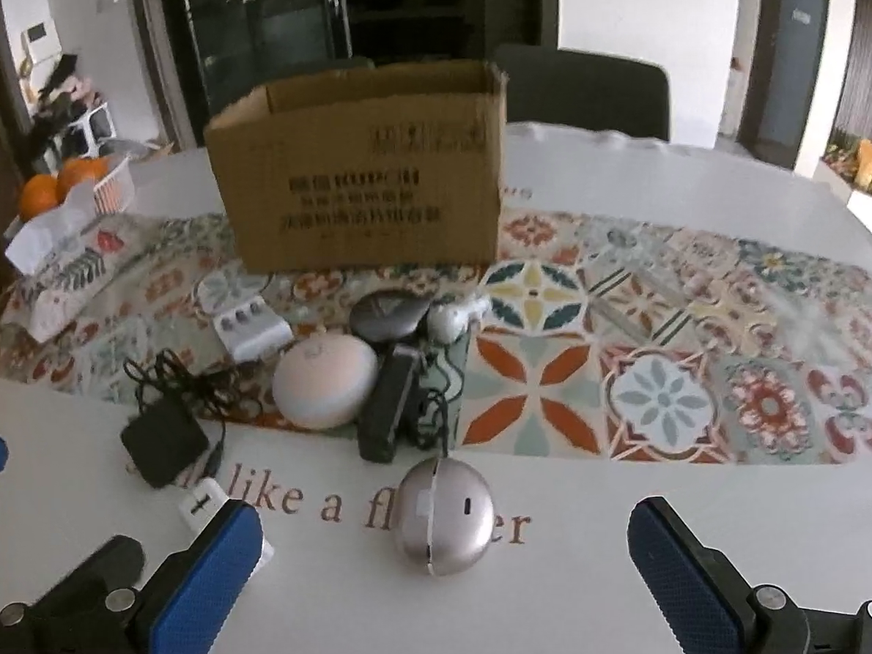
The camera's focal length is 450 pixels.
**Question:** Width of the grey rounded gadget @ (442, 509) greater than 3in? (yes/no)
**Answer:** no

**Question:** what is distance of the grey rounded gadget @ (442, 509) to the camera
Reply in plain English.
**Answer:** The depth is 8.3in.

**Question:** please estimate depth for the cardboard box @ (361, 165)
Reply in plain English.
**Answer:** Roughly 11.8in from the viewpoint.

